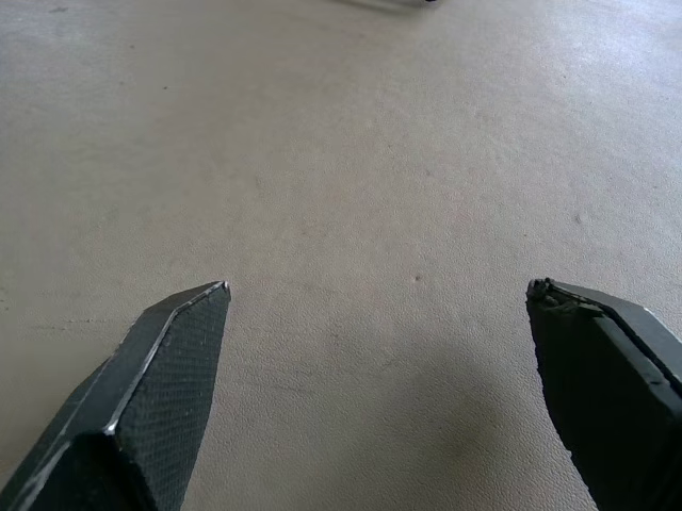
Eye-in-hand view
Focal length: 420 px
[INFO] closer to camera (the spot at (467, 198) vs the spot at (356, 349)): the spot at (356, 349)
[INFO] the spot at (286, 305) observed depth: 4 inches
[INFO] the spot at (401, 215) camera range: 5 inches
